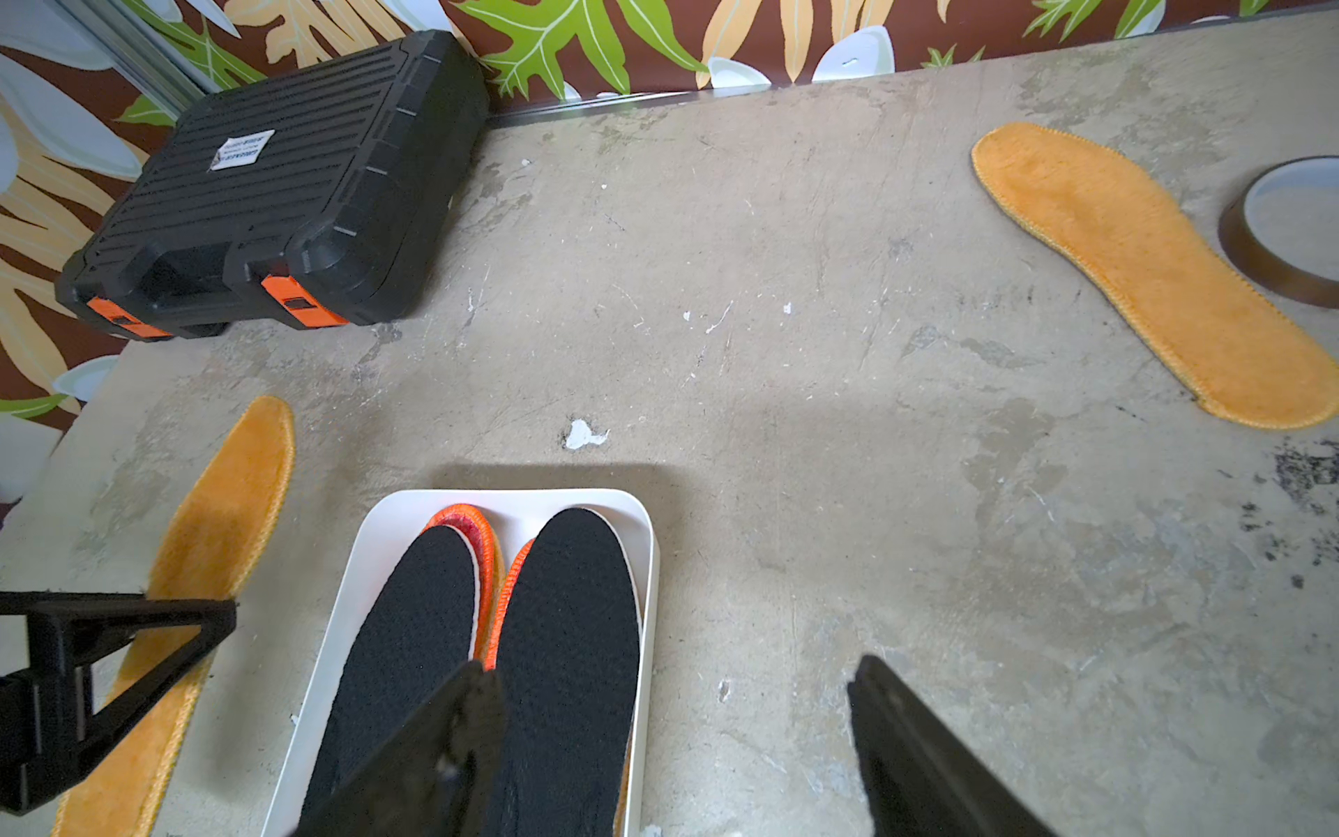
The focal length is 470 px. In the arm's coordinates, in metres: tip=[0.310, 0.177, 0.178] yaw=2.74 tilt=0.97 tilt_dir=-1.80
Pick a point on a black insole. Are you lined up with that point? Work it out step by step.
Black insole: pixel (569, 646)
Where the gripper would land, going straight down: (748, 686)
Error right in the picture ≈ -0.085 m
Error up in the picture ≈ 0.016 m
Picture right, in the arm's axes = (cos(yaw), sin(yaw)) = (cos(2.74), sin(2.74)) = (-0.920, 0.391)
Picture up, in the arm's axes = (-sin(yaw), cos(yaw)) = (-0.391, -0.920)
Move = error right * picture right + error up * picture up = -0.085 * (-0.920, 0.391) + 0.016 * (-0.391, -0.920) = (0.072, -0.048) m
Goal = tip + move = (0.310, 0.177) + (0.072, -0.048) = (0.382, 0.129) m
Distance to move = sqrt(0.072^2 + (-0.048)^2) = 0.087 m
Lined up (within 0.02 m)? 0.087 >= 0.02, so no
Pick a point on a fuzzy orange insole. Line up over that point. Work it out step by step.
Fuzzy orange insole: pixel (1076, 199)
Where the gripper would land, going straight down: (748, 686)
Error right in the picture ≈ 0.227 m
Error up in the picture ≈ 0.254 m
Picture right, in the arm's axes = (cos(yaw), sin(yaw)) = (cos(2.74), sin(2.74)) = (-0.920, 0.391)
Picture up, in the arm's axes = (-sin(yaw), cos(yaw)) = (-0.391, -0.920)
Move = error right * picture right + error up * picture up = 0.227 * (-0.920, 0.391) + 0.254 * (-0.391, -0.920) = (-0.308, -0.145) m
Goal = tip + move = (0.310, 0.177) + (-0.308, -0.145) = (0.002, 0.032) m
Distance to move = sqrt((-0.308)^2 + (-0.145)^2) = 0.340 m
Lined up before the move (within 0.02 m)? 0.340 >= 0.02, so no
